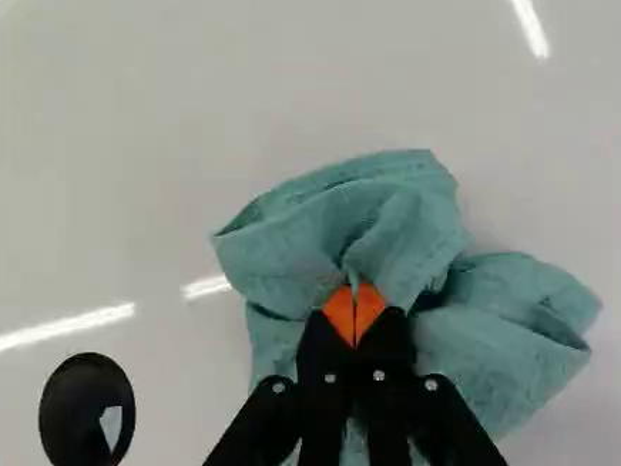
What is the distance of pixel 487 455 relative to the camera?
0.302ft

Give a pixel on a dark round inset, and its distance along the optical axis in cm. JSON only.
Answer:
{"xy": [86, 416], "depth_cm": 25.7}

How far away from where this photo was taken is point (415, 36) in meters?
0.235

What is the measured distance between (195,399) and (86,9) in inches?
13.99

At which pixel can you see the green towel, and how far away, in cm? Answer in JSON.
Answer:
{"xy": [375, 220], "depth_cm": 17.1}

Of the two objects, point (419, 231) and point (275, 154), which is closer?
point (419, 231)

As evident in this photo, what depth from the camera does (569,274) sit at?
166 millimetres

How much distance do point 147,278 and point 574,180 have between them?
0.291 meters

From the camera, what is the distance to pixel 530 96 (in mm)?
203

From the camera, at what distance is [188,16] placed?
0.299 m

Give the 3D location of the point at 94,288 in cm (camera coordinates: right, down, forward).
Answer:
(-15.8, 4.2, 27.2)

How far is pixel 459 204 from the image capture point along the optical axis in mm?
204

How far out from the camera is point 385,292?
0.523 ft

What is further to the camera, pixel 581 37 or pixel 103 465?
pixel 103 465

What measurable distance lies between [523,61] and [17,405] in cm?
43.5

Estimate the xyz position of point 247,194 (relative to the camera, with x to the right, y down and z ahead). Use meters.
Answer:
(-0.044, -0.027, 0.250)

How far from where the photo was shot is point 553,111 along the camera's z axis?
0.197m

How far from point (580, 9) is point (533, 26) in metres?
0.032

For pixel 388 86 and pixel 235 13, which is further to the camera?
pixel 235 13
